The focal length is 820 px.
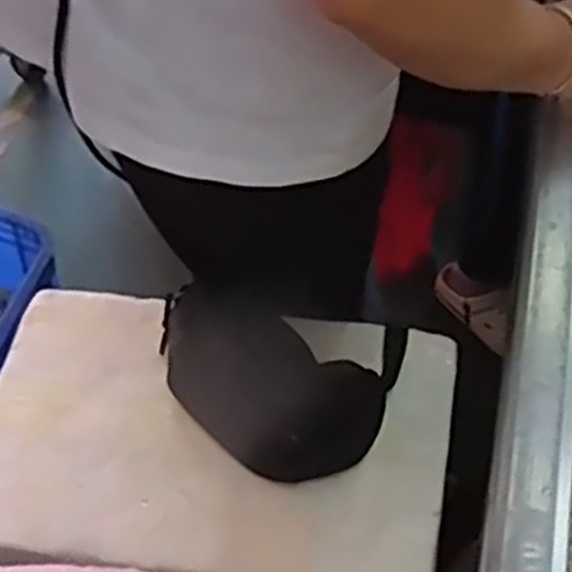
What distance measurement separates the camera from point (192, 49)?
21.56 inches

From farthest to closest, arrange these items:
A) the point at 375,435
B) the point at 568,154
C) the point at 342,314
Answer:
the point at 342,314 > the point at 375,435 > the point at 568,154

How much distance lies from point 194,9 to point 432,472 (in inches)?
17.27

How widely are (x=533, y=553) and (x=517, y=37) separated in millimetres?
317

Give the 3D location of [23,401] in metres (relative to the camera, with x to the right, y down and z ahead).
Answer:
(-0.255, 0.115, 0.819)

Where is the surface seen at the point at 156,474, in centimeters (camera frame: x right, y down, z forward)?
(-12.2, 17.8, 77.1)

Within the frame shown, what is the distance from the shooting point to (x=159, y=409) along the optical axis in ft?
2.629

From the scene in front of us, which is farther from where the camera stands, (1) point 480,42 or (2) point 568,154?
(2) point 568,154

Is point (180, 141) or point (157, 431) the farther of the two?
point (157, 431)

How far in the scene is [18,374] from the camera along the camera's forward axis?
0.838 m

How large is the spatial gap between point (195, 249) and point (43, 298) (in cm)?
18.6

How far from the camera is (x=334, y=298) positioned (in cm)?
86.3

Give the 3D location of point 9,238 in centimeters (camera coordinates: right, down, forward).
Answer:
(-38.2, -6.1, 119.7)

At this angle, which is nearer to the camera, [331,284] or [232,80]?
[232,80]

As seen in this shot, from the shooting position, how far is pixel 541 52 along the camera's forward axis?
0.570 meters

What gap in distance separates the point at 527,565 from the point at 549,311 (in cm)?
19.1

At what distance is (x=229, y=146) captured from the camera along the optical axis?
23.63 inches

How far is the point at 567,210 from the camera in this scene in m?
0.639

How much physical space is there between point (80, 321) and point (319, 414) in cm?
27.4

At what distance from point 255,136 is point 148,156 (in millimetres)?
78

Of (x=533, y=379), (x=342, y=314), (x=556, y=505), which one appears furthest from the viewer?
(x=342, y=314)

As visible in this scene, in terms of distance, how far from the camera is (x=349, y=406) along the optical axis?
77.0 centimetres

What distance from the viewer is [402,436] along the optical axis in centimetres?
75.6
